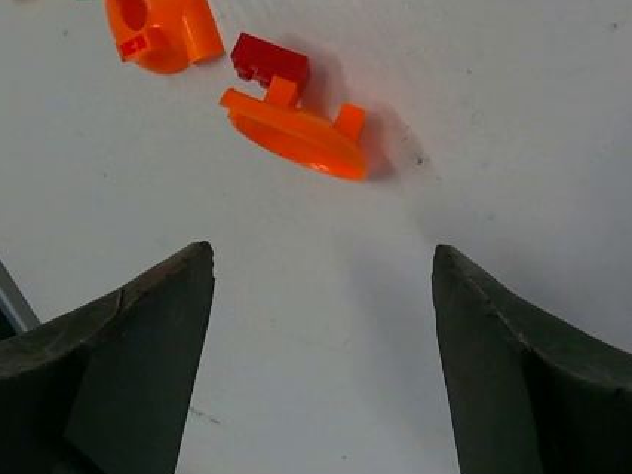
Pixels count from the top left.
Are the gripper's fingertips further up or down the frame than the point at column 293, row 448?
up
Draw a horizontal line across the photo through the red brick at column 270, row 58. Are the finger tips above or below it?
below
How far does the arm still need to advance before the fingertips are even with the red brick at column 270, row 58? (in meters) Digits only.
0.071
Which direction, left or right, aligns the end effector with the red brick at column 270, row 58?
left
